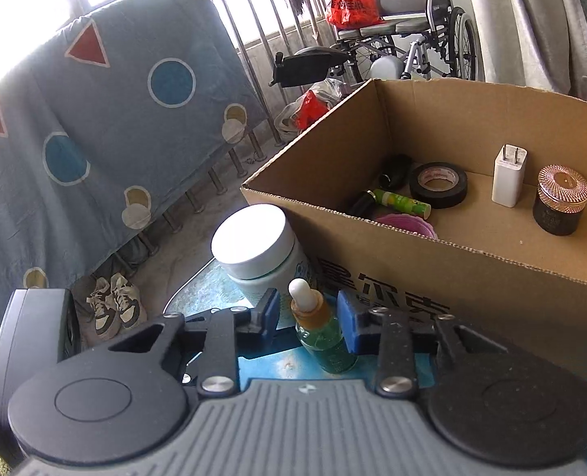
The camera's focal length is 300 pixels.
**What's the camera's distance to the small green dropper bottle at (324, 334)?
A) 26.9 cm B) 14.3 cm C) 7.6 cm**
B

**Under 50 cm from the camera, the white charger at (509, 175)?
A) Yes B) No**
A

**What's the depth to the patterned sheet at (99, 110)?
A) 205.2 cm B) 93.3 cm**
B

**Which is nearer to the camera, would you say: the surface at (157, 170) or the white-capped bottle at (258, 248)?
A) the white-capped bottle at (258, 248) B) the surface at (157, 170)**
A

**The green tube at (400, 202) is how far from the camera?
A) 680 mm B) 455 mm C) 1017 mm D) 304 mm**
D

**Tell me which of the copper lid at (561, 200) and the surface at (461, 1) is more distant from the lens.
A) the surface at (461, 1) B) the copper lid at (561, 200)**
A

